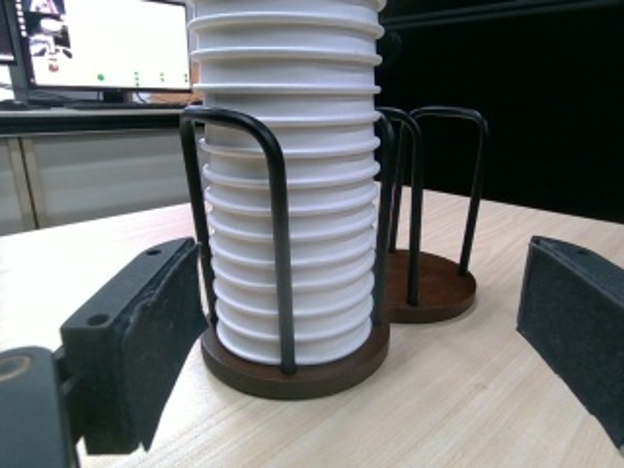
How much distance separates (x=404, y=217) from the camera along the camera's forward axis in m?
0.497

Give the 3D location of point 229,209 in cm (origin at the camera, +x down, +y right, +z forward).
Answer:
(-1.1, -3.6, 18.7)

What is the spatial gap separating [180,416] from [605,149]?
86.5 cm

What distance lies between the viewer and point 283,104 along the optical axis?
16.8 centimetres

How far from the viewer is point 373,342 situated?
226mm

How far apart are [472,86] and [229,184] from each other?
1013mm

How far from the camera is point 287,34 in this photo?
0.526 feet

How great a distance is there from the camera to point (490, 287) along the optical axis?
317 mm

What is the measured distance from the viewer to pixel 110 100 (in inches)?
67.74

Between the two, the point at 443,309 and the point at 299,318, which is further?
the point at 443,309

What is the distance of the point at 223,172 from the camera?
186mm

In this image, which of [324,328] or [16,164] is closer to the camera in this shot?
[324,328]

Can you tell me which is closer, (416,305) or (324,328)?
(324,328)

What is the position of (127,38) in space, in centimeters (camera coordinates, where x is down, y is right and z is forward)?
(-76.4, -71.7, 165.0)

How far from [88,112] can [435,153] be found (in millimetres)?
854

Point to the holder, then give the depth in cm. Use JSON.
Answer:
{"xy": [295, 367], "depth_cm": 20.0}

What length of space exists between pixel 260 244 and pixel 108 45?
1773mm

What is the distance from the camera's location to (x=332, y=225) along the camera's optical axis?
7.41 inches
